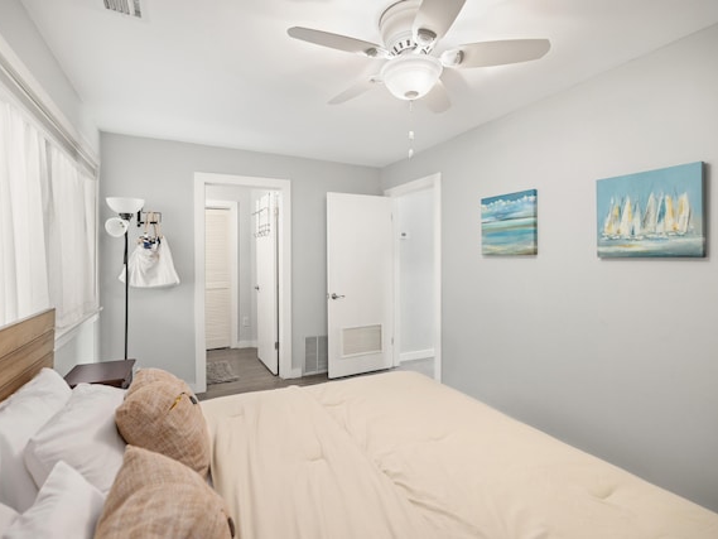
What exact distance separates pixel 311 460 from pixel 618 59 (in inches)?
105

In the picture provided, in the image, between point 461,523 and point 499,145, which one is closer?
point 461,523

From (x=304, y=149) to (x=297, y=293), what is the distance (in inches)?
61.1

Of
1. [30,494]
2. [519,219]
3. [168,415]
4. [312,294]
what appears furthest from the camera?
[312,294]

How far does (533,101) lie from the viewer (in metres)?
2.63

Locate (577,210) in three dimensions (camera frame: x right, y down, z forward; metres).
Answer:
(1.44, -0.39, 2.41)

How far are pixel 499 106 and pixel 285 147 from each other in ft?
6.54

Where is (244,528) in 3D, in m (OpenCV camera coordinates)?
(-0.33, 0.74, 1.00)

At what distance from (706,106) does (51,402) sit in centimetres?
316

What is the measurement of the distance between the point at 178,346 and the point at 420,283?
9.89 ft

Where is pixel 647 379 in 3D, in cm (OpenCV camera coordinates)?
(162, 62, 206)

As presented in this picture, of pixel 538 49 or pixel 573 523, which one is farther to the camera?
pixel 538 49

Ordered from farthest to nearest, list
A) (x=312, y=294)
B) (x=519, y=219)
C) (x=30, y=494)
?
(x=312, y=294) > (x=519, y=219) > (x=30, y=494)

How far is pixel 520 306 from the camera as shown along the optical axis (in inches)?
110

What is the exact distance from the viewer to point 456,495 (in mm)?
1181

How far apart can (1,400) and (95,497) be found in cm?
67

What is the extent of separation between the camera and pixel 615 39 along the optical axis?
1901 millimetres

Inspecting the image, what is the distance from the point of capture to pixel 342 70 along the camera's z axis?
6.98ft

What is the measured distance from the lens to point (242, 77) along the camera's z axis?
2.20 m

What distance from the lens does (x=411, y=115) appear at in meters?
2.86

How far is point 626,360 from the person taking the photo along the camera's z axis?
2.15m

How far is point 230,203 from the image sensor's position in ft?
17.5

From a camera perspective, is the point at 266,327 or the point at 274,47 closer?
the point at 274,47
